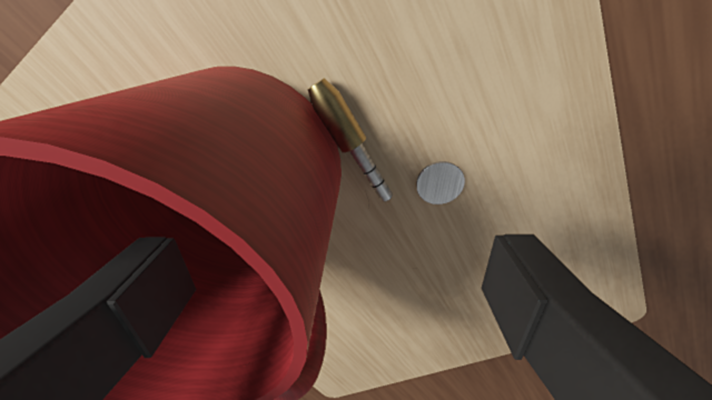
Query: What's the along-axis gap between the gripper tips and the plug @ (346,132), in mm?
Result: In the gripper's forward direction, the gap from the tips to the plug @ (346,132) measures 41mm.
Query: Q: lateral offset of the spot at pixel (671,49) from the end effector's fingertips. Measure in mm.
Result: To be in line with the spot at pixel (671,49), the fingertips should slide 118mm right.
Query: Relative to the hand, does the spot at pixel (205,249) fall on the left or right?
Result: In the photo, the spot at pixel (205,249) is found to the left of the gripper.
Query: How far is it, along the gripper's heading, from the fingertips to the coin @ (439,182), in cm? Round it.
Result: To be level with the coin @ (439,182), the gripper must still advance 5cm.
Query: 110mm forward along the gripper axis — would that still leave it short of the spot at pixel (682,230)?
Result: No.
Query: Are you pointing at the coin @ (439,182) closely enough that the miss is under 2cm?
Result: No.
